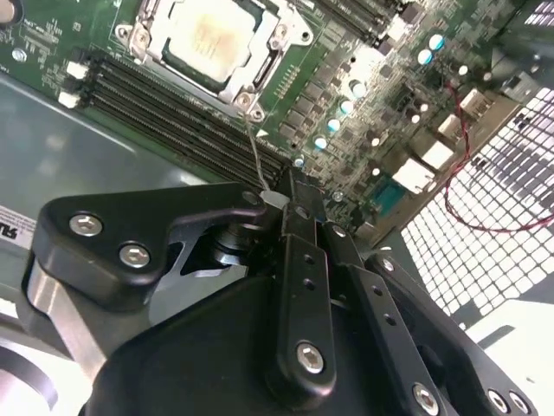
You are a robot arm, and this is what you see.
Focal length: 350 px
how far is it the silver cpu cover at column 260, row 65 to the spot at column 399, row 63
Report lengths in centimeters. A rough figure will do.
roughly 8 centimetres
Give the depth of the silver cpu cover at column 260, row 65 relative to the camera. Report lengths in centimeters. A rough figure will do.
roughly 21 centimetres
20 centimetres: is the spot at column 245, row 205 farther than that from the camera? True or false?
false
Which one is farther, camera-wise: the spot at column 431, row 263 or the spot at column 509, row 326?
the spot at column 431, row 263
Work out how far the spot at column 432, row 326 is from the camera's viewpoint. Report lengths in centimeters. A rough figure will do.
roughly 10 centimetres
Measure the spot at column 432, row 326 to the spot at column 306, row 243, straight line. Report lengths in centimeters. A rough figure will do.
roughly 4 centimetres
Do you think the spot at column 306, row 243 or the spot at column 399, row 63 is closer to the camera?
the spot at column 306, row 243
